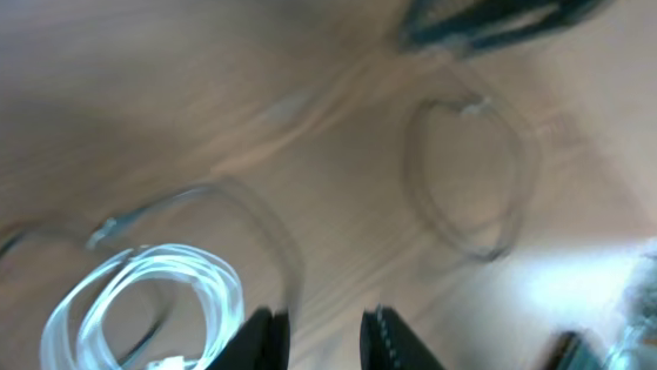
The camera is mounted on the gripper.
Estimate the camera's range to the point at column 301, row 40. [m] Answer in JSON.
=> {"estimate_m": 0.488}
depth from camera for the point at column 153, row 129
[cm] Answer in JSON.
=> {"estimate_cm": 36.3}
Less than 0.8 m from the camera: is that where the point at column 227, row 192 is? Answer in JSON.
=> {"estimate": true}
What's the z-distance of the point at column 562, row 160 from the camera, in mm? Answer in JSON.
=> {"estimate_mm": 640}
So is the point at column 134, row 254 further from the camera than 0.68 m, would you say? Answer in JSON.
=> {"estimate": false}
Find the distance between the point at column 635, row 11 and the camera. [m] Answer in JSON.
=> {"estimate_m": 0.580}
